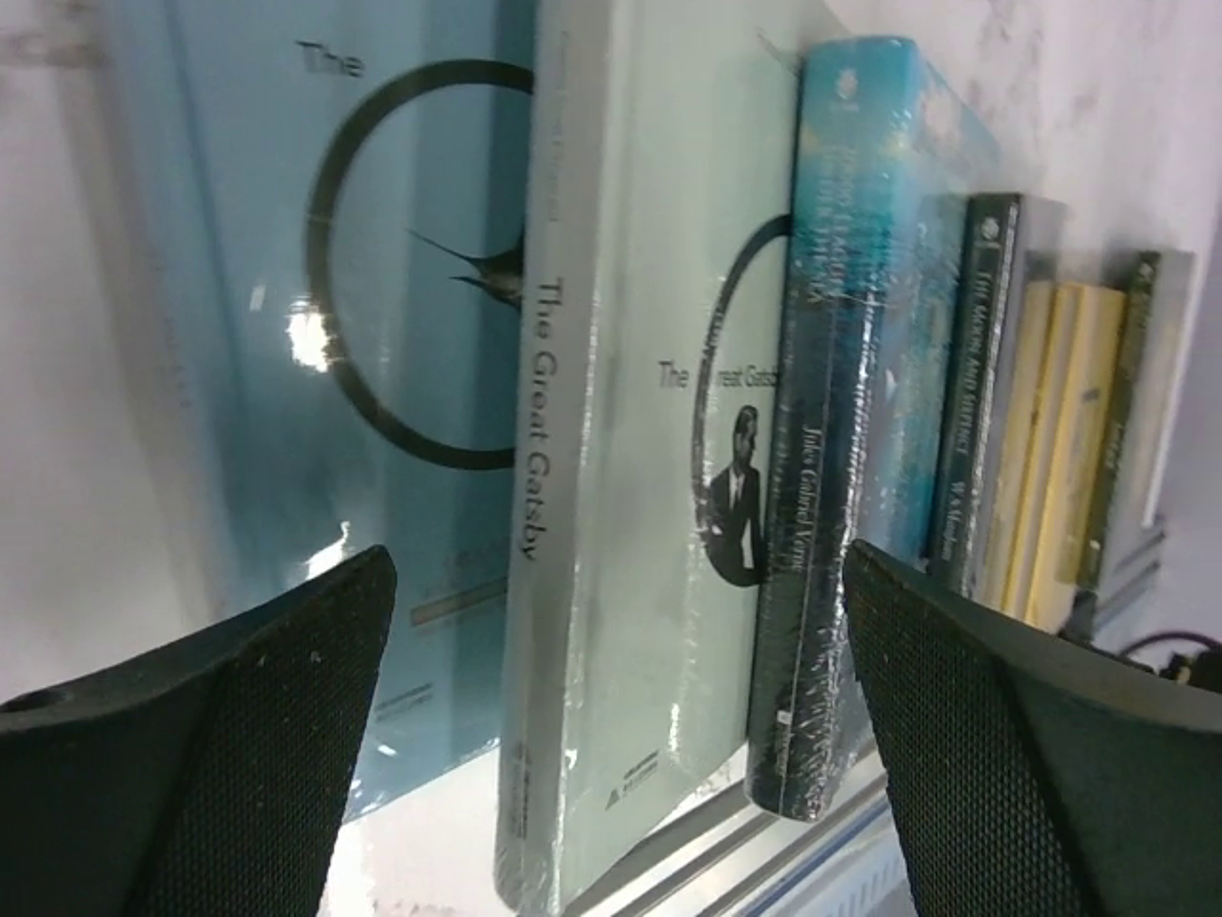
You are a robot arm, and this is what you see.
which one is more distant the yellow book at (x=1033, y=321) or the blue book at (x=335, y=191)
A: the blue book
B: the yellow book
B
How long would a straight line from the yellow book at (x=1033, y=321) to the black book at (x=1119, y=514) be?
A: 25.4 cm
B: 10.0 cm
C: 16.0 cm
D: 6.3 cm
A
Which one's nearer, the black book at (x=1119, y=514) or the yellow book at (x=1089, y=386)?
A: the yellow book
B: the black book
A
